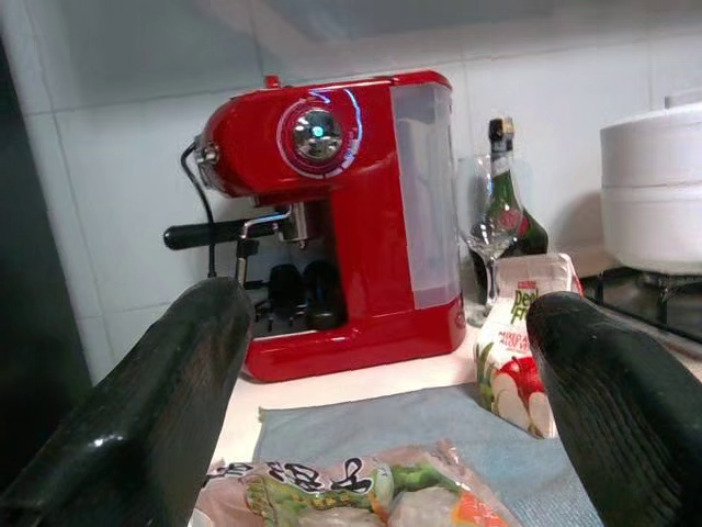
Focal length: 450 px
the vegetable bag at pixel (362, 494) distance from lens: 9 inches
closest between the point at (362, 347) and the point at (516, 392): the point at (516, 392)
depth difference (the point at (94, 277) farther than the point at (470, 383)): 10 inches
